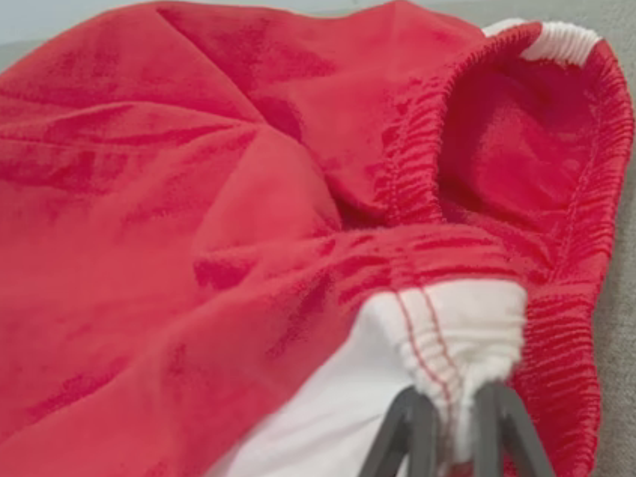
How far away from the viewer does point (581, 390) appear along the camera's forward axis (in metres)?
0.140

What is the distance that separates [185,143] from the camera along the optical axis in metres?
0.235

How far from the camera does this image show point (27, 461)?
184 mm

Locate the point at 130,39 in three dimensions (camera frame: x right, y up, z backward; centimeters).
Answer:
(-5.5, 5.9, -24.9)

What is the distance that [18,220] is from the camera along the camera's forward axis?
24.0cm

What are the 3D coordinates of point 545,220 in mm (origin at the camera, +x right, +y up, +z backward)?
(59, 5, -189)

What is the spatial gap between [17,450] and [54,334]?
3.4cm

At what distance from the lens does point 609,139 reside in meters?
0.192

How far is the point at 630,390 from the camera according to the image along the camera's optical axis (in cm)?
15.3

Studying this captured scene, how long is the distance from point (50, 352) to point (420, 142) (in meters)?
0.111

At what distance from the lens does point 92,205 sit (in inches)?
9.32

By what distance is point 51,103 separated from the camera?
24.9cm

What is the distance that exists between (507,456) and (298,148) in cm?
14.1

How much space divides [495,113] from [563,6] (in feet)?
0.469

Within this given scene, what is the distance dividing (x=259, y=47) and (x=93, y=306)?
10.1 cm

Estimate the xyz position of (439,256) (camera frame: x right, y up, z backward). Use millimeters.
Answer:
(17, -3, -103)

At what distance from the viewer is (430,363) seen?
0.312 feet

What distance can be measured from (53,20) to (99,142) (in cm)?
57.3
